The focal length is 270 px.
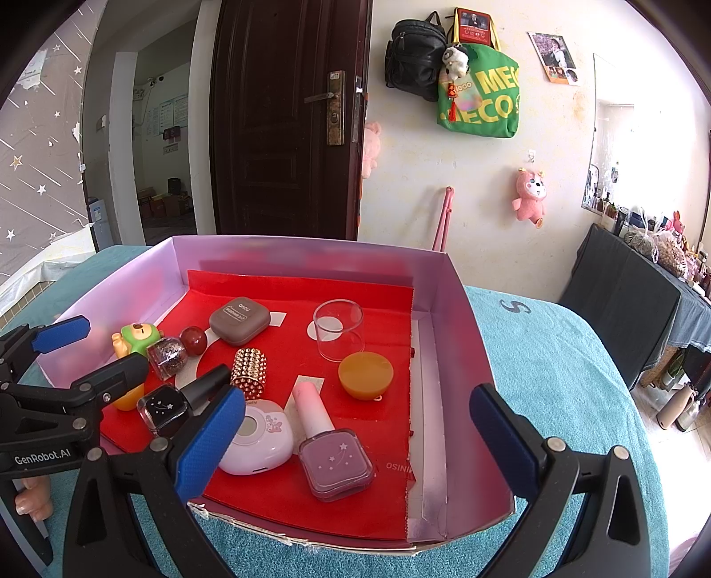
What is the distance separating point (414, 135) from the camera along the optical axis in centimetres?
90.7

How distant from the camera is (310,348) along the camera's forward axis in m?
0.217

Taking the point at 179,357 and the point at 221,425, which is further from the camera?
the point at 179,357

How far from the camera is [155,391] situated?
0.139 metres

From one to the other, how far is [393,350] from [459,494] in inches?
4.92

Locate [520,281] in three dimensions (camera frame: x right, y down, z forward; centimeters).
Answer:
(79.8, -13.2, 114.8)

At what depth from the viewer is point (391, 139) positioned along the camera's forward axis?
937 millimetres

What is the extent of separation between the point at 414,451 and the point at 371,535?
60mm

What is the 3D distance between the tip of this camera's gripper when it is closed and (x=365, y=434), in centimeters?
4.8

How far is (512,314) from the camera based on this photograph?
27.3 cm

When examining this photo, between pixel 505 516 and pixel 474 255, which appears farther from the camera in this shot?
pixel 474 255

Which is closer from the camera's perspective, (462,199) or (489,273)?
(462,199)

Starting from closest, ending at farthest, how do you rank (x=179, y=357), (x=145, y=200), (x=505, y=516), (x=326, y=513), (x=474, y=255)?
(x=505, y=516) → (x=326, y=513) → (x=179, y=357) → (x=474, y=255) → (x=145, y=200)

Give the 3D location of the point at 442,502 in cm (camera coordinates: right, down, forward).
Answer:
(4.7, 10.6, 11.6)

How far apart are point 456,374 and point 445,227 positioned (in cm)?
101.9

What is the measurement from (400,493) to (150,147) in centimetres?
518.2

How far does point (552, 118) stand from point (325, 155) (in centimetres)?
97.3

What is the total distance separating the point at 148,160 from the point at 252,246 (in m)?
4.996

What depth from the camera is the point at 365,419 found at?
16.4 centimetres

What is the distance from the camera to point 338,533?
0.100m

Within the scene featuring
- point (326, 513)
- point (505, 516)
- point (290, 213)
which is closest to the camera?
point (505, 516)

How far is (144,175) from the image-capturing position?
318.5cm

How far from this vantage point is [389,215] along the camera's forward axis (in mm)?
1123

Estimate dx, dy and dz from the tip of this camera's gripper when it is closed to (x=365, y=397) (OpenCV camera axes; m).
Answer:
(0.005, 0.020, 0.037)

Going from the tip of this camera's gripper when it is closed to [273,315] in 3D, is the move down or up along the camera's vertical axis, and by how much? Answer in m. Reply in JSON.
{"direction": "up", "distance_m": 0.030}

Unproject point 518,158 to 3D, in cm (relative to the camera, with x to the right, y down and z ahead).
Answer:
(66.9, -61.9, 84.9)

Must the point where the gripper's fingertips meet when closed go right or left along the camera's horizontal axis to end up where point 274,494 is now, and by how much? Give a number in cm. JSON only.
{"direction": "left", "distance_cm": 4.5}
